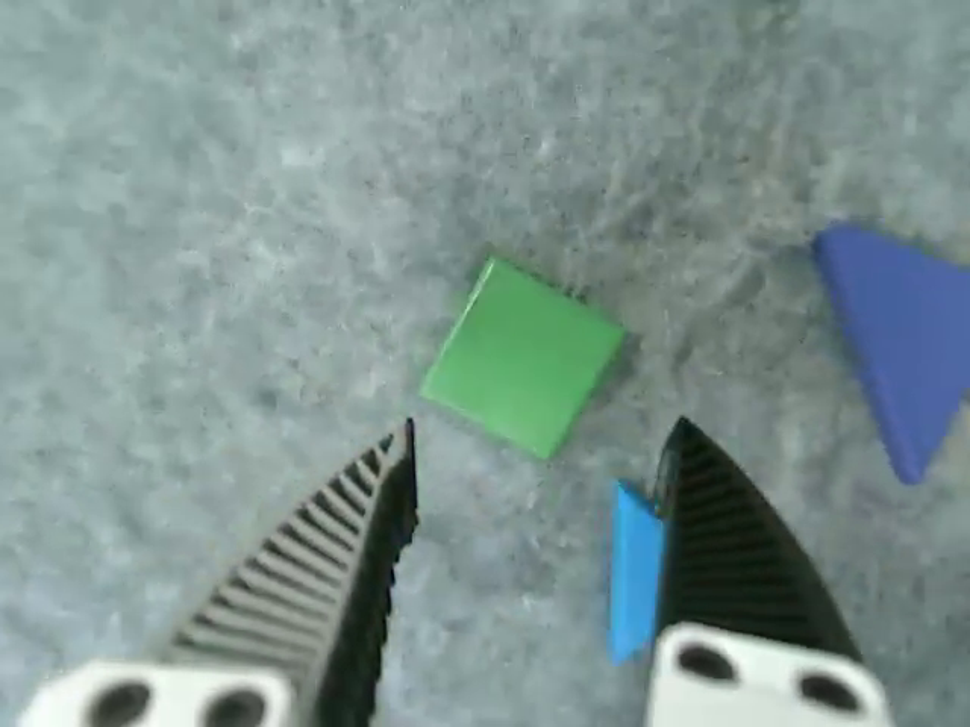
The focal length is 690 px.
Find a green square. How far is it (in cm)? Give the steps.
Position in the image: (523, 356)
Endpoints: (485, 429), (560, 290)
Size in pixels = √((560 - 485)² + (429 - 290)²) = 158 px
True size ≈ 3.3 cm
Depth = focal length × true size / size in pixels = 690 × 3.3 / 158 = 14.4 cm
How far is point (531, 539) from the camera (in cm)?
15.9
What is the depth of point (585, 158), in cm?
13.8
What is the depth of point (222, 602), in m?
0.083
